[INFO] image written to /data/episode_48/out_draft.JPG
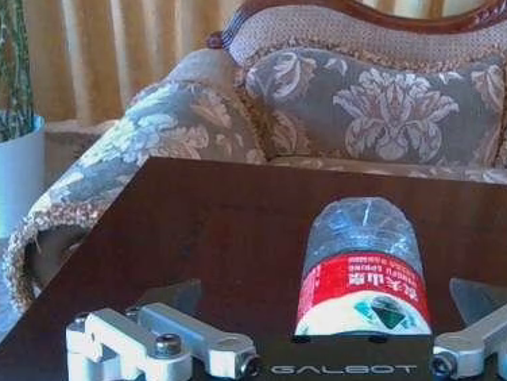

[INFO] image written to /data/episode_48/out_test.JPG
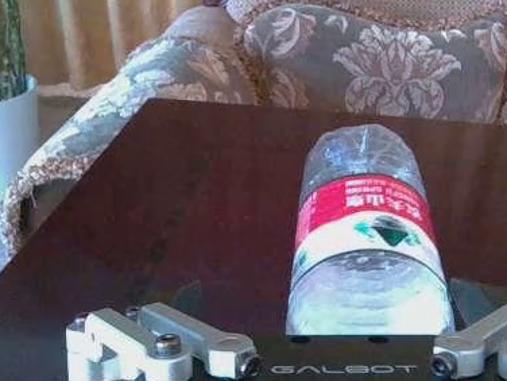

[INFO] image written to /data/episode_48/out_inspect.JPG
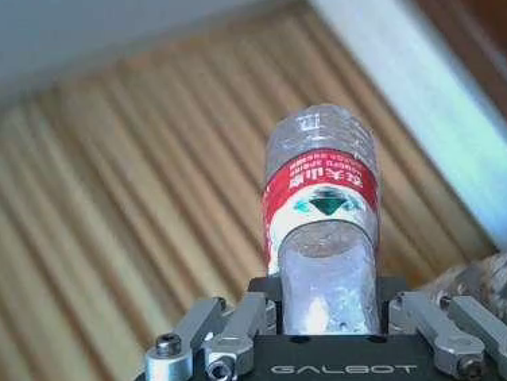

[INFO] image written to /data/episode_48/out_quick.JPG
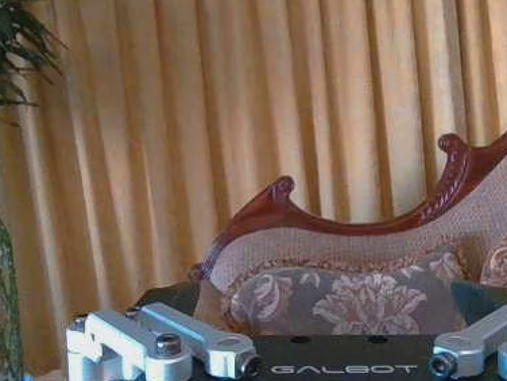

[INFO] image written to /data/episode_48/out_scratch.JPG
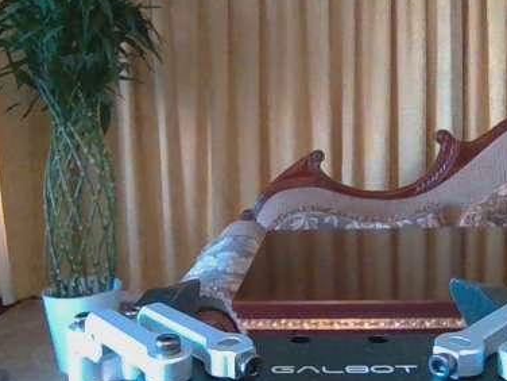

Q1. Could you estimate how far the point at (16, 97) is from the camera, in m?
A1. 3.01

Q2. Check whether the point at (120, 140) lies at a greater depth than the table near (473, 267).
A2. Yes.

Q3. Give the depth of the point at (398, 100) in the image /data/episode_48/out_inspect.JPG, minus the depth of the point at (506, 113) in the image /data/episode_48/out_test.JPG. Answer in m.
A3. 1.22

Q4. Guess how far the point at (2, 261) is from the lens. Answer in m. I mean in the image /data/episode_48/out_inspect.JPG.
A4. 2.18

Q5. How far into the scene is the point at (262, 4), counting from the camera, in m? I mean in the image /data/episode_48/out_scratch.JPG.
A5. 2.79

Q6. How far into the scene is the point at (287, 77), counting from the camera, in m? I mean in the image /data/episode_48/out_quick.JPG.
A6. 2.20

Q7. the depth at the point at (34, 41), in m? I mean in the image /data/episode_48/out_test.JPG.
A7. 2.30

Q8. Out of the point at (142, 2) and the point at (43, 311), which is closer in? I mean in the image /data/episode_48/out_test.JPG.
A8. point at (43, 311)

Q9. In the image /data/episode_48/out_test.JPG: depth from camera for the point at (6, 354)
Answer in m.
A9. 0.25

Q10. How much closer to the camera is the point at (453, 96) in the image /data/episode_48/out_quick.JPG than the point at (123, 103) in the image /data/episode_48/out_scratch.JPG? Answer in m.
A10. 0.81

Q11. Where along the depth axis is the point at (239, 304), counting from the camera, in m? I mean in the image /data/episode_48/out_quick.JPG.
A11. 1.52

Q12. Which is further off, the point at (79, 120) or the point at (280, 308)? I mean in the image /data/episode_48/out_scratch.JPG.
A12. point at (79, 120)

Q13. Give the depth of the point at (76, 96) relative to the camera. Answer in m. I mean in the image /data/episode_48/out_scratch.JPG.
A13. 2.27

